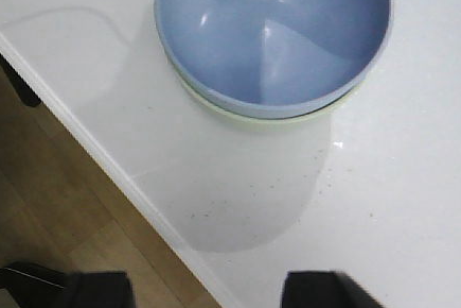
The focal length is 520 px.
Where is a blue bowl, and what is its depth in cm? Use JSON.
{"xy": [273, 33], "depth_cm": 36.9}
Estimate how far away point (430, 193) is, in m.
0.349
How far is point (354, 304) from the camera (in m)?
0.095
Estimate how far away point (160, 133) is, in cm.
36.7
